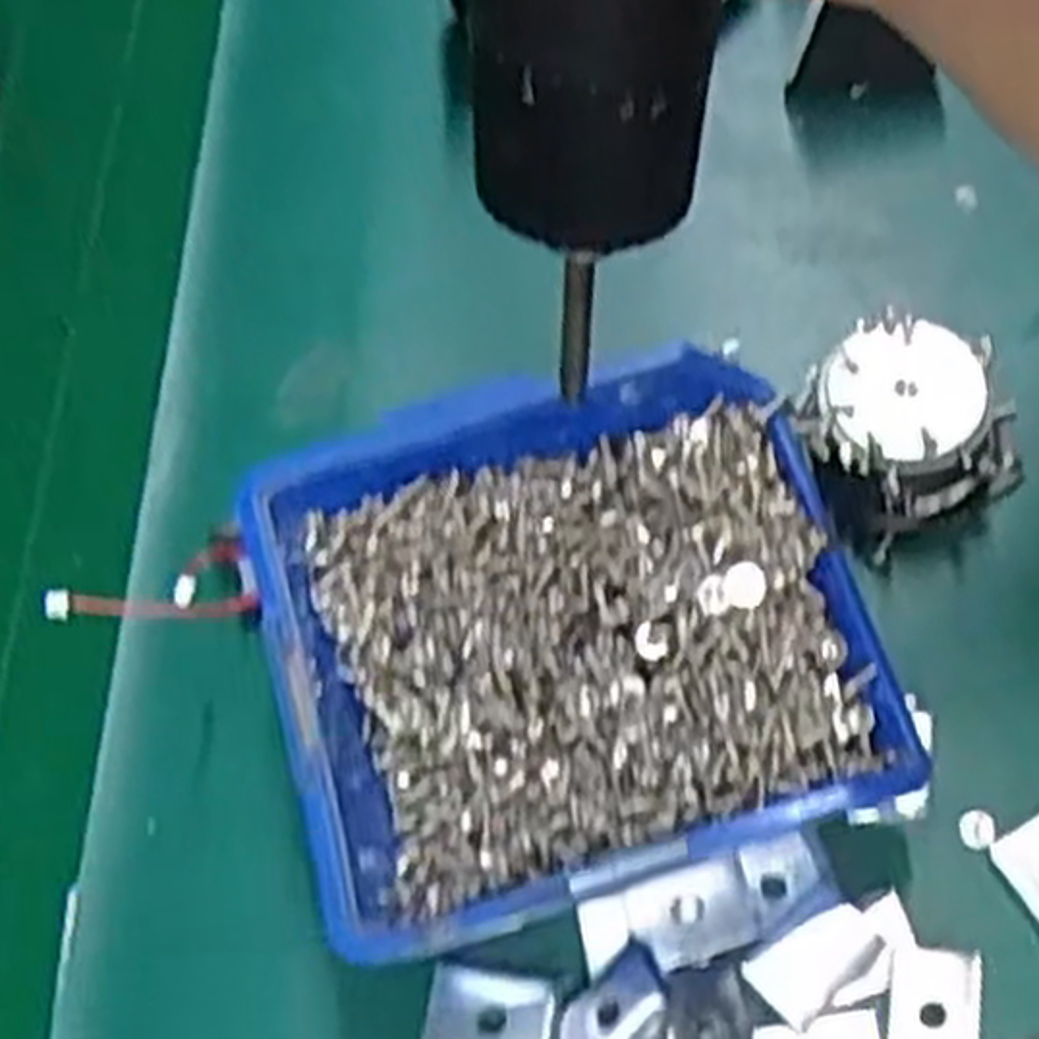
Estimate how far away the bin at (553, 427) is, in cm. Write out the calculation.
Edge pixels: (289, 768), (852, 570)
True size: about 13.3 cm
Size in the image = sqrt((852 - 289)^2 + (768 - 570)^2) = 597 px
Focal length: about 1490 px
Distance from the camera = focal length * true size / size in the image = 1490 * 13.3 / 597 = 33.2 cm
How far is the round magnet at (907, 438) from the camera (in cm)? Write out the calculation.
Edge pixels: (866, 317), (952, 528)
True size: about 5.8 cm
Size in the image = sqrt((952 - 866)^2 + (528 - 317)^2) = 228 px
Distance from the camera = focal length * true size / size in the image = 1490 * 5.8 / 228 = 37.9 cm
